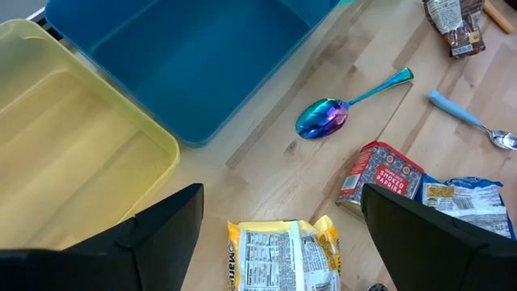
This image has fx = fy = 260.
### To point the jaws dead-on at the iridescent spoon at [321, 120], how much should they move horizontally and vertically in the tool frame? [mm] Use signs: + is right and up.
[62, -20]

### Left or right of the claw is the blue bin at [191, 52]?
left

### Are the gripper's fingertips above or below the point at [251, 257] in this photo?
above

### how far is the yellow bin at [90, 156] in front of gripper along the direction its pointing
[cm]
15.0

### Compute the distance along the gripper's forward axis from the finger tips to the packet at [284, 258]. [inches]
4.0

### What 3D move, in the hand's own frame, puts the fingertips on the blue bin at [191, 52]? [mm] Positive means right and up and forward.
[-95, 56, 239]

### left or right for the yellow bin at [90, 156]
left

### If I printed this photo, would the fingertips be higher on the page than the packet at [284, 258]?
yes

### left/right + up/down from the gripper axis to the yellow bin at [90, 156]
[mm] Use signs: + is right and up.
[-185, -43]

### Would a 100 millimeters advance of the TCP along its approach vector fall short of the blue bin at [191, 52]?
yes

